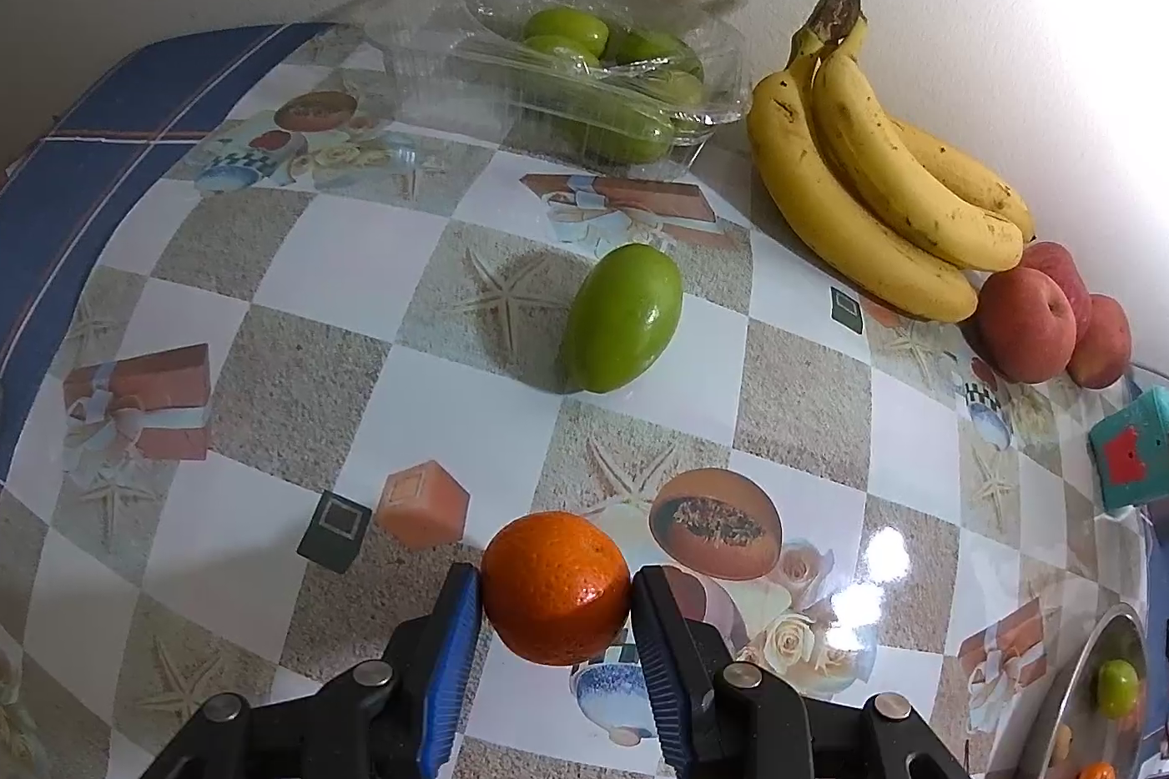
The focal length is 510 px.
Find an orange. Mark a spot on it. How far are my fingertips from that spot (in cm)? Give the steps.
Where the fingertips would meet: pixel (548, 575), depth ≈ 13.1 cm
Orange: pixel (556, 587), depth ≈ 10.8 cm
Ahead = object depth - fingertip depth = 10.8 - 13.1 = -2.3 cm
Right of the fingertips ≈ 0.2 cm
Down from the fingertips ≈ -0.3 cm
Distance = sqrt(ahead^2 + right^2 + down^2) = sqrt((-2.3)^2 + 0.2^2 + (-0.3)^2) = 2.3 cm
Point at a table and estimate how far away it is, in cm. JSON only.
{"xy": [292, 389], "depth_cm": 17.4}
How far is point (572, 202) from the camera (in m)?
0.216
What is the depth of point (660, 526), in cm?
17.5
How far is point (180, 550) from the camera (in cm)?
15.0
